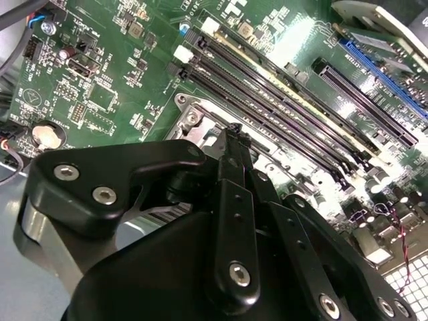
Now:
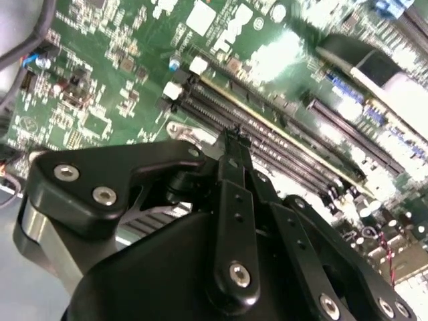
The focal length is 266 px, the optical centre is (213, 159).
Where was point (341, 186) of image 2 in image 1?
[352, 161]
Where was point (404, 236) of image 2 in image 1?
[416, 214]
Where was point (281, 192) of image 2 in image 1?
[292, 168]
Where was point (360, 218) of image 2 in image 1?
[371, 196]
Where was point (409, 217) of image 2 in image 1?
[420, 195]
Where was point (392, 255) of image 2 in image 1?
[404, 233]
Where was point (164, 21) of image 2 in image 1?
out of view
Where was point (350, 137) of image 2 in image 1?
[362, 107]
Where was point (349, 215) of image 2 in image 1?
[359, 194]
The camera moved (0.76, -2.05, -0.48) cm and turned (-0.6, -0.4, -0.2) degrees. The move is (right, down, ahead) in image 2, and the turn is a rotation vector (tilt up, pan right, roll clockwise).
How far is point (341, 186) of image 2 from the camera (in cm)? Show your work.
In image 1: (352, 161)
Lens distortion: small
With the camera's turn undone = (352, 161) rotated by (0.6, 0.4, 0.2) degrees = (354, 159)
Shift in y = 159 − 186 = -27 px
Pixels from centre = 159 − 159 = 0 px
Depth = (focal length × move down − pixels from centre × move ahead) / shift = (266 × (-2.05) − 0 × (-0.48)) / (-27) = (-545.3 − 0) / (-27) = -545.3 / (-27) = 20.2 cm
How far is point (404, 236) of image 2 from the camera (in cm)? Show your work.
In image 1: (416, 214)
Lens distortion: small
With the camera's turn undone = (416, 214) rotated by (0.6, 0.4, 0.2) degrees = (418, 212)
Shift in y = 212 − 236 = -24 px
Pixels from centre = 212 − 159 = 53 px
Depth = (focal length × move down − pixels from centre × move ahead) / shift = (266 × (-2.05) − 53 × (-0.48)) / (-24) = (-545.3 − (-25.44)) / (-24) = -519.86 / (-24) = 21.7 cm
